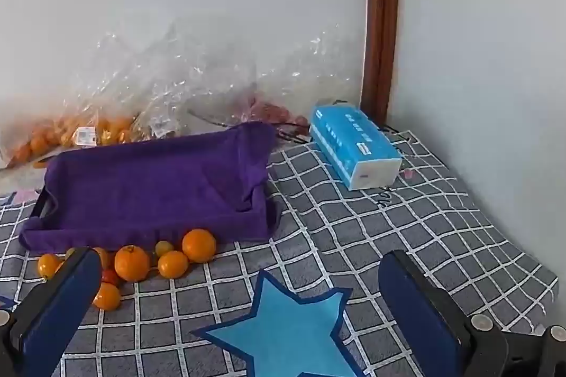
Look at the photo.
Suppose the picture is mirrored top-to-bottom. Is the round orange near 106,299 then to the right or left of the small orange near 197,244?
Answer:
left
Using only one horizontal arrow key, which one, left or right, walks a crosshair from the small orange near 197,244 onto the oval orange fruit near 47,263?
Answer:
left
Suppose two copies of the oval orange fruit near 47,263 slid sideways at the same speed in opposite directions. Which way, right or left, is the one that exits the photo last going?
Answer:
right
